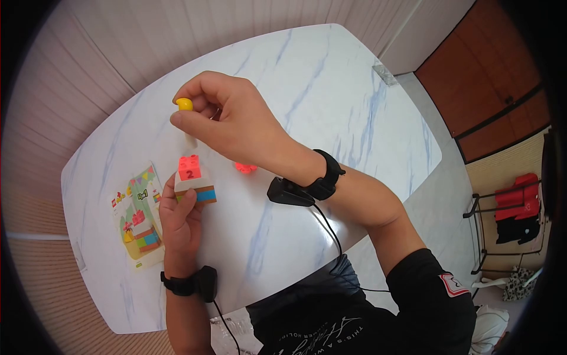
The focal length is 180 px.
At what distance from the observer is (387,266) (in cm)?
20.3

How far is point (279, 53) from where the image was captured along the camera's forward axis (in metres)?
0.408

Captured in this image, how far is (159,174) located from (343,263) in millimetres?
502

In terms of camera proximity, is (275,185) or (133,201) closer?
(275,185)

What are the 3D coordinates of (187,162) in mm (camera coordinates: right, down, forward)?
(-130, -17, 236)

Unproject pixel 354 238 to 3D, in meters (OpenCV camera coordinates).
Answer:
(0.152, 0.127, 0.327)

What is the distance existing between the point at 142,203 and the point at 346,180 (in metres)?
0.391

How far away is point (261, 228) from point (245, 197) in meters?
0.064

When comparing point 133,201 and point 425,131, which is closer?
point 133,201

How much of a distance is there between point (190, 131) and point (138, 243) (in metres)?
0.320

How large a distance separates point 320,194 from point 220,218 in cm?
19.9

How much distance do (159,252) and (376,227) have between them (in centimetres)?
40.9

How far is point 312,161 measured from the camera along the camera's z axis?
192 mm

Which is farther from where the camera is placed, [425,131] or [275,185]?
[425,131]

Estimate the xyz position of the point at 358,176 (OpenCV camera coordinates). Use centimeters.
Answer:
(11.1, 0.2, 23.5)

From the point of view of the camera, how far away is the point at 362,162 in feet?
1.184

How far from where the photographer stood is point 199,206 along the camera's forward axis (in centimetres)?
30.7

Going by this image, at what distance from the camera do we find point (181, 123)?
0.156 meters

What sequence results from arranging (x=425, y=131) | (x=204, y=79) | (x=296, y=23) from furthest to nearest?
(x=296, y=23) → (x=425, y=131) → (x=204, y=79)

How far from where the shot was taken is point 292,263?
0.310 m

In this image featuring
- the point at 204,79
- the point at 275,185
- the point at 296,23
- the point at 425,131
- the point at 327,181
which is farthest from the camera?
the point at 296,23

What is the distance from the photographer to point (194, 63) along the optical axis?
1.251ft

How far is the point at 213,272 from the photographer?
0.883 ft
